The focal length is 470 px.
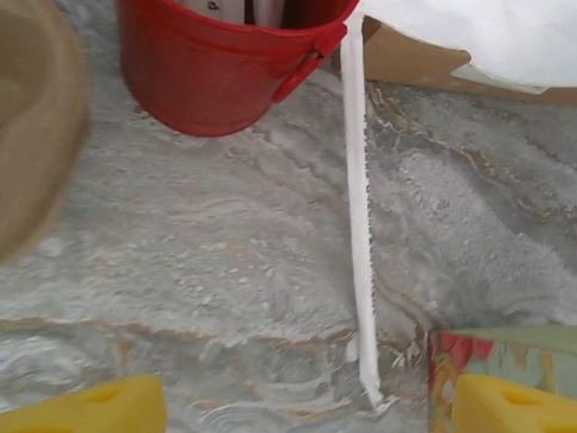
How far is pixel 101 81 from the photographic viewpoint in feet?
0.836

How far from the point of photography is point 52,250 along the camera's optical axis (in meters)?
0.237

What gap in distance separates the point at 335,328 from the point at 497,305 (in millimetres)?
119

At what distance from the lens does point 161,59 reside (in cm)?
19.3

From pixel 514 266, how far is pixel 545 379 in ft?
0.416

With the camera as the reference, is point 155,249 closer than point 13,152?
No

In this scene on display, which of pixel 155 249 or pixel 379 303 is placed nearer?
pixel 155 249

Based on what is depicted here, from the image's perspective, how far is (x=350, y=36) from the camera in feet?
0.770

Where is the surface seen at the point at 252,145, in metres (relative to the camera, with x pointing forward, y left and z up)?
(0.275, 0.021, 0.042)

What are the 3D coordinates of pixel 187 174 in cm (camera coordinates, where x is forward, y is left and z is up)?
(26.1, 5.6, 2.3)

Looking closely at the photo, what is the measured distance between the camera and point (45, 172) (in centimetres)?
15.4

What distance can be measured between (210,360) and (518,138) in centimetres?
26.3

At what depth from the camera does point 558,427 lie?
67 mm

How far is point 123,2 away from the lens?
6.94 inches

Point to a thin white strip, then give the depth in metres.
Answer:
(358, 214), 0.251 metres

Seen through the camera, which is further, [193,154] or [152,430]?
[193,154]

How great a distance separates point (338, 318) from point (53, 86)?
0.192m

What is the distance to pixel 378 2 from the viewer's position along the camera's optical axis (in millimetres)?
240
